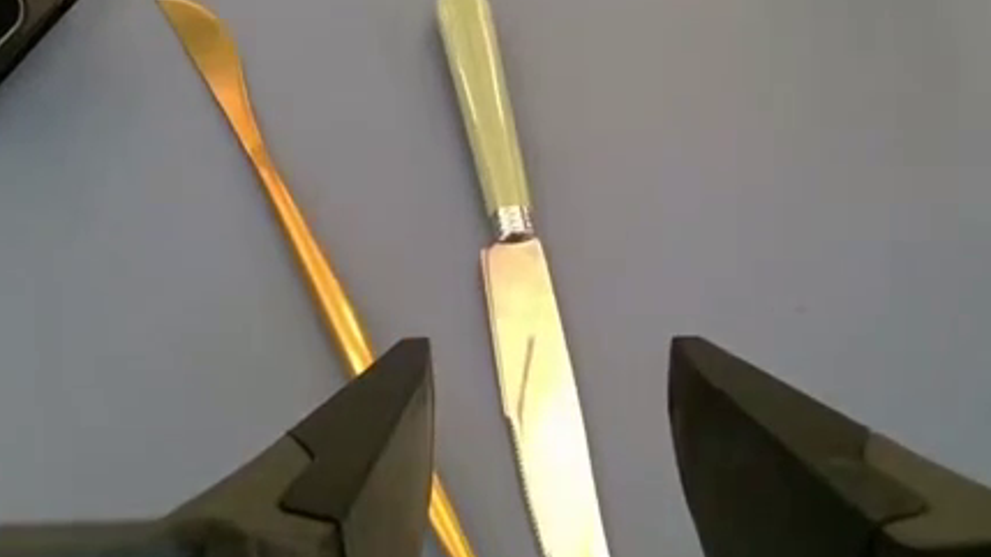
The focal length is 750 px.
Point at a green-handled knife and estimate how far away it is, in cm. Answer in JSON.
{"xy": [532, 361], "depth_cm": 20.2}
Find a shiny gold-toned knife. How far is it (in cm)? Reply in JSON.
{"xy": [209, 42], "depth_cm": 25.5}
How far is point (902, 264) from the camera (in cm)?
23.9
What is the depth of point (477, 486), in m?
0.183
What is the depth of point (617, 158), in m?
0.250
